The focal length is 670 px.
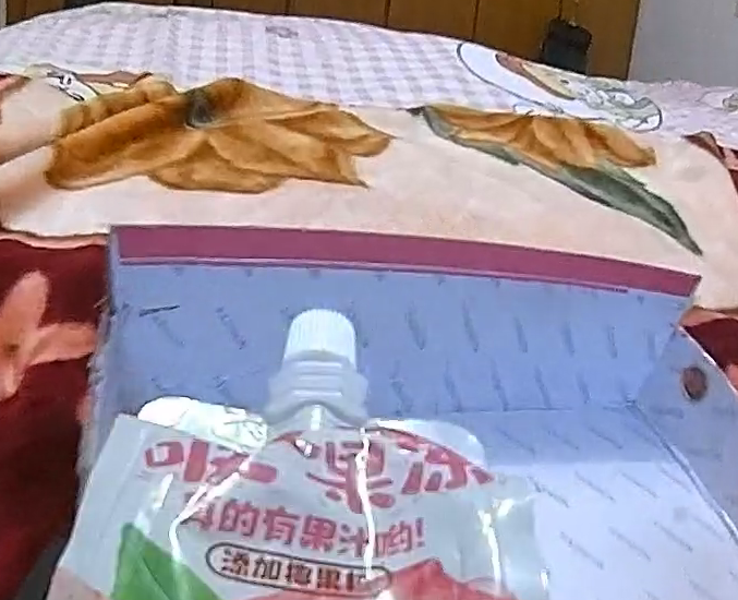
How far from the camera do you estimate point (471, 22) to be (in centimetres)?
276.1

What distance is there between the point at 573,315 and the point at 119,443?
0.251 m

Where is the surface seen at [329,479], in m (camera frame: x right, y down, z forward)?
(-0.006, 0.027, 0.098)

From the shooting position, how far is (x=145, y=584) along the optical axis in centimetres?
7.7

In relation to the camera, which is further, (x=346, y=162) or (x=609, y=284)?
(x=346, y=162)

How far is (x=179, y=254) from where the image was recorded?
247 mm

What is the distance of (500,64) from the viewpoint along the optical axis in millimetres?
962

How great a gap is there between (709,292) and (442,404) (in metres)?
0.335

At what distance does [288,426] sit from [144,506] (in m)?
0.032

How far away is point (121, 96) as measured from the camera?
63.4cm

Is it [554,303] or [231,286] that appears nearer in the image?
[231,286]

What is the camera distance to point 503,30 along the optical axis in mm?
2792

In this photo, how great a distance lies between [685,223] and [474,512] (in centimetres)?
64.8

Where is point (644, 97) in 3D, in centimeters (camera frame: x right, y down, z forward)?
(48.1, -35.4, 105.0)

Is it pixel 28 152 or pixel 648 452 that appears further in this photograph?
pixel 28 152

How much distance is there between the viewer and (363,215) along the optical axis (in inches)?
20.21

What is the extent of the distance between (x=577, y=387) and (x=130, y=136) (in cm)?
44.6

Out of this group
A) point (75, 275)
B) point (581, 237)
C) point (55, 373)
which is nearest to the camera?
point (55, 373)

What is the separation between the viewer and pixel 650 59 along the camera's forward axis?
274.2 centimetres

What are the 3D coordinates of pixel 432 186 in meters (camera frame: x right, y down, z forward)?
(0.057, -0.102, 0.590)

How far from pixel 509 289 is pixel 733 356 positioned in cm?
24.1

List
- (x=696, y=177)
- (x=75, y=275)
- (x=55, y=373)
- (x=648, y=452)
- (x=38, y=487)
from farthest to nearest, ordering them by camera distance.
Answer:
(x=696, y=177)
(x=75, y=275)
(x=648, y=452)
(x=55, y=373)
(x=38, y=487)

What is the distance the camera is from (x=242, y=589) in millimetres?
79
